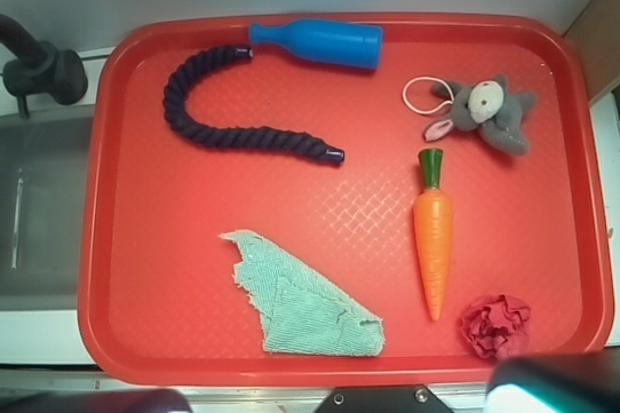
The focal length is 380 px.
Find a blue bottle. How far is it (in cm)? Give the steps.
Position in the image: (322, 41)
Opposite edges: (248, 34), (380, 48)
Size in the image = √((380 - 248)² + (48 - 34)²) = 133 px
True size ≈ 10.9 cm
Depth = focal length × true size / size in the image = 380 × 10.9 / 133 = 31.1 cm
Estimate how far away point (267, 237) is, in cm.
29.5
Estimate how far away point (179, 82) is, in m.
0.30
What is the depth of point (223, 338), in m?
0.29
